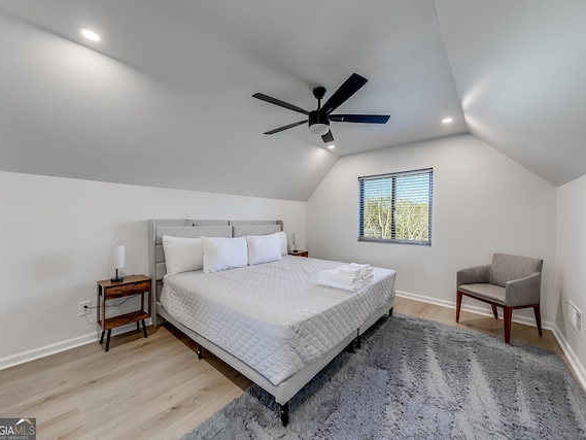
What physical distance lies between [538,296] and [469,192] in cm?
147

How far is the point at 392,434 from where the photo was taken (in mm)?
1500

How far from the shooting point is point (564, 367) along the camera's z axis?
2096 millimetres

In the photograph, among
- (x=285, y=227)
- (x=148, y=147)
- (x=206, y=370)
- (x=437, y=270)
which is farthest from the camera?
(x=285, y=227)

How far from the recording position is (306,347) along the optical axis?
167 cm

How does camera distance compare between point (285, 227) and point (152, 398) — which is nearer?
point (152, 398)

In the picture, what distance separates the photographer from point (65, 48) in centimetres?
176

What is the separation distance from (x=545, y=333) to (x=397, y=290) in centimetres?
177

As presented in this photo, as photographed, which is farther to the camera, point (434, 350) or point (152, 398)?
point (434, 350)

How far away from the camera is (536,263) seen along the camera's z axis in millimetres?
2715

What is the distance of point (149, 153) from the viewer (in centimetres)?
277

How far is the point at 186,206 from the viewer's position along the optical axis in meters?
3.53

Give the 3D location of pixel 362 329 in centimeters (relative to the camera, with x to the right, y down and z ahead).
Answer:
(70, 110, 245)

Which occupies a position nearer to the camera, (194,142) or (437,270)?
(194,142)

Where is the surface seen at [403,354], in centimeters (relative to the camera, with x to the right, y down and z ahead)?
(107, 131, 234)

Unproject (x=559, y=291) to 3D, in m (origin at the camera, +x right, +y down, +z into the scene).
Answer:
(3.04, 0.81, 2.70)

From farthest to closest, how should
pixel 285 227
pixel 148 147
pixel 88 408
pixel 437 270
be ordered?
pixel 285 227
pixel 437 270
pixel 148 147
pixel 88 408

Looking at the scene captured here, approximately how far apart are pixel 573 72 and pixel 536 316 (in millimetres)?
2675

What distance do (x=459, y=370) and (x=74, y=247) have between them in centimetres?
390

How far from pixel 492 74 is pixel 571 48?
660 mm

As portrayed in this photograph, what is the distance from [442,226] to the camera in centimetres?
361

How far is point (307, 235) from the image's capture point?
5395 millimetres

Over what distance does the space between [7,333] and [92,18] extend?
272 cm
